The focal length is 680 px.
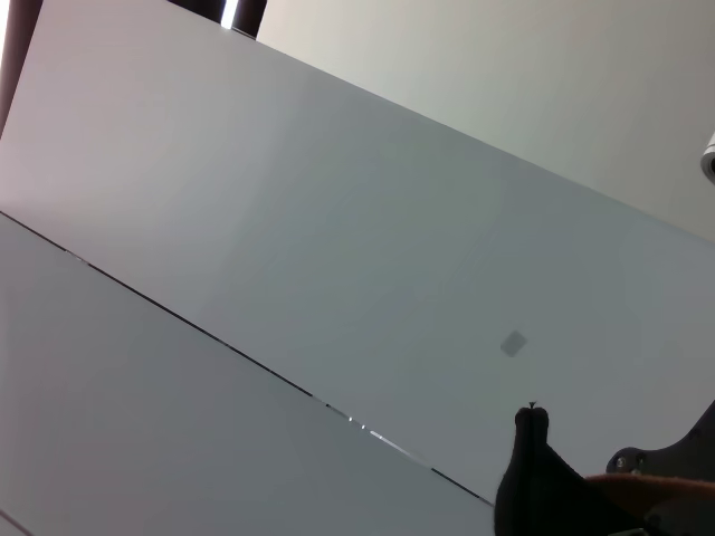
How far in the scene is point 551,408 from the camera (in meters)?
0.819

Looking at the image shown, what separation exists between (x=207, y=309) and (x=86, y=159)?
291 mm

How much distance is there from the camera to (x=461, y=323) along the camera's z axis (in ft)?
2.775

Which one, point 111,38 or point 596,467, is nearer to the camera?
point 596,467

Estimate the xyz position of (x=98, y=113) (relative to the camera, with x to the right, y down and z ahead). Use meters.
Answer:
(-0.364, -0.230, 0.994)

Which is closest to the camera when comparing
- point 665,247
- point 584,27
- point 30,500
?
point 30,500

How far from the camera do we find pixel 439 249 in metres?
0.845

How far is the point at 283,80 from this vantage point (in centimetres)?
89.1

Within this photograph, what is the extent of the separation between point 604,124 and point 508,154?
196mm

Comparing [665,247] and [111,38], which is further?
[111,38]

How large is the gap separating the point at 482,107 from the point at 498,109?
0.024m

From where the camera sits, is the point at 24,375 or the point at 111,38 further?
the point at 111,38

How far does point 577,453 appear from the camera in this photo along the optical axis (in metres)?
0.816

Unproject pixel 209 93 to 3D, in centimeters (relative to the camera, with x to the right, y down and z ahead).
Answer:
(-19.1, -24.2, 92.8)

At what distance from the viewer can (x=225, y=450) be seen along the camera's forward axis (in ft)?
2.548

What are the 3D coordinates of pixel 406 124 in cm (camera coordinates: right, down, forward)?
(6.9, -18.3, 84.4)

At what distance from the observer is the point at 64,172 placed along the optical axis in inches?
40.55

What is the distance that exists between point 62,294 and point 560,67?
74.9 cm

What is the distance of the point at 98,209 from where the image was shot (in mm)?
1016

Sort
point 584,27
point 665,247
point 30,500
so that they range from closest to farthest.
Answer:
point 30,500, point 665,247, point 584,27

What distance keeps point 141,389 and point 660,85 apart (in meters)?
0.754

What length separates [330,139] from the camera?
34.55 inches

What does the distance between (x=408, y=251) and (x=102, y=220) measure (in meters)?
0.472
